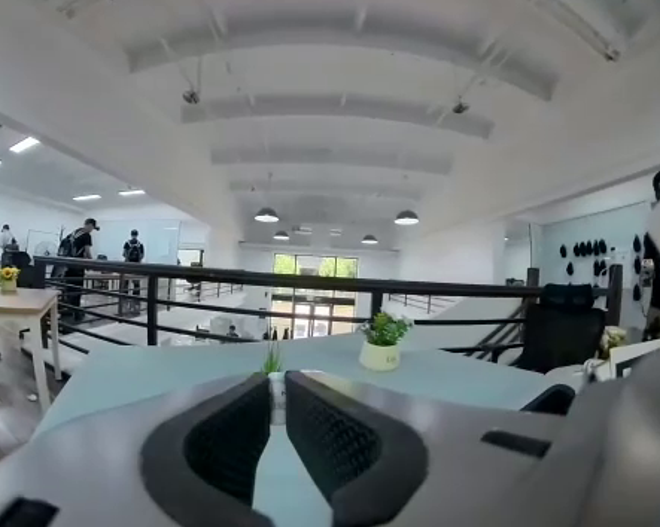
**Given the spot at pixel [386, 268] and the spot at pixel [200, 60], return the one closer to the camera.**
The spot at pixel [200, 60] is in front.

**Given the spot at pixel [407, 79] and the spot at pixel [286, 219], return the one closer to the camera.**
The spot at pixel [407, 79] is in front.

**Given the spot at pixel [382, 189] and the spot at pixel [186, 374], return the one closer to the camera.**
The spot at pixel [186, 374] is in front.

**Depth of the spot at pixel [431, 201] from the viewer? Measure in feet.**
Depth: 18.3 ft.

**Estimate the distance that separates the spot at pixel [286, 219] and the spot at pixel [200, 60]. Measure in feet.**
About 14.3 ft, straight-line.

